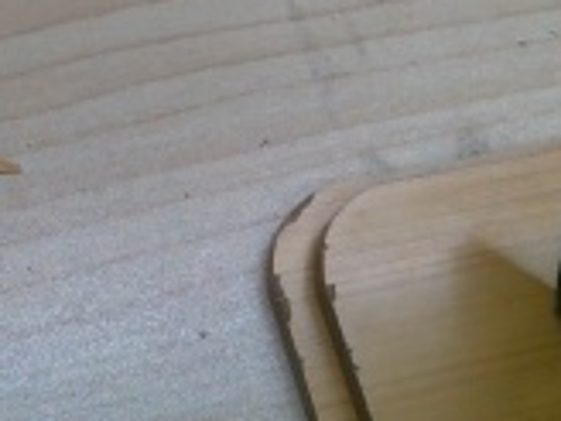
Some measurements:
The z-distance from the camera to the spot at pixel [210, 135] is 11.4 cm.
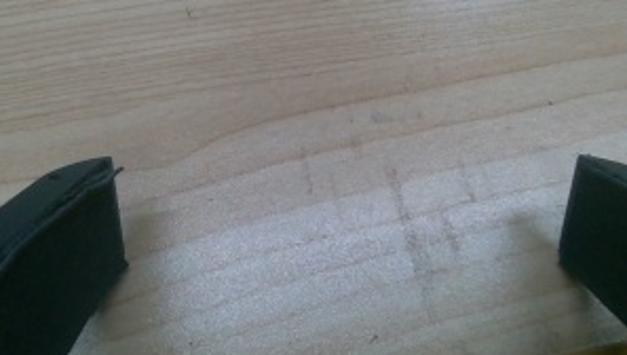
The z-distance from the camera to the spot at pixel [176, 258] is 9.9 cm.
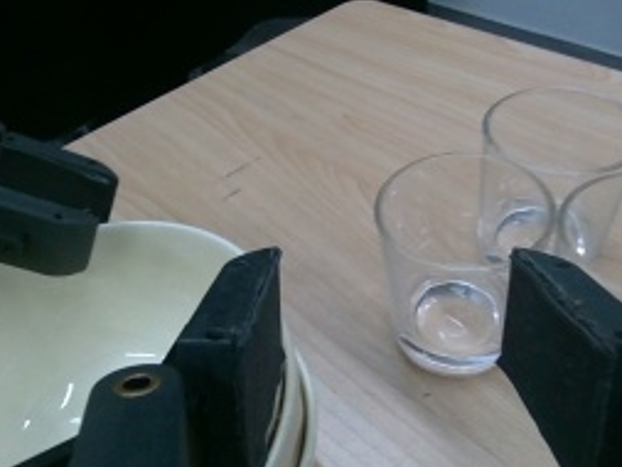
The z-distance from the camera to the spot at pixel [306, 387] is 19.0 cm.
